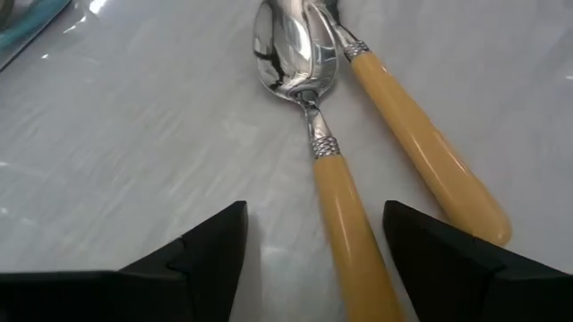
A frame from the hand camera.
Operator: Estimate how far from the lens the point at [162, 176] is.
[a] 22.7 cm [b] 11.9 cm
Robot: b
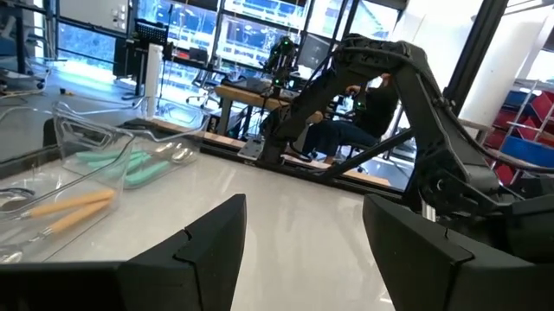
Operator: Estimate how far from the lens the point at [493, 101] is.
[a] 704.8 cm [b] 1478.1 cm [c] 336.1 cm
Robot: c
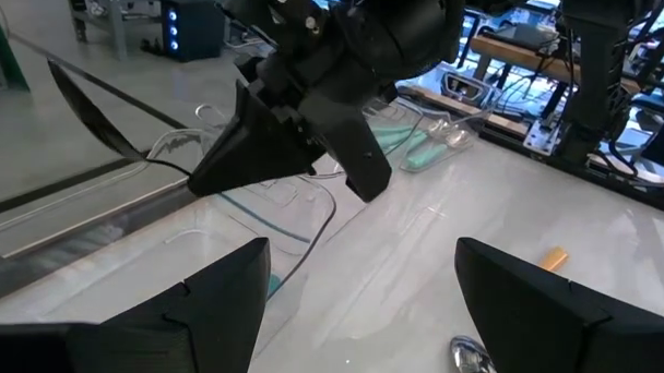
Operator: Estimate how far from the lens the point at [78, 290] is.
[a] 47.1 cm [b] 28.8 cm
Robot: b
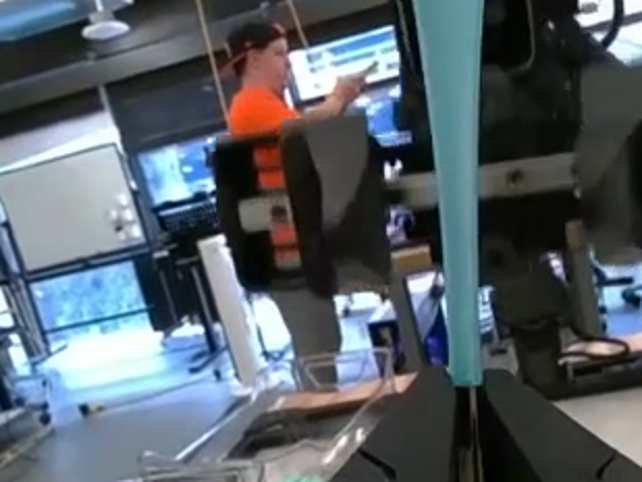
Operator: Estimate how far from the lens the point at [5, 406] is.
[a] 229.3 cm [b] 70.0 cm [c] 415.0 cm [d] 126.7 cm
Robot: c
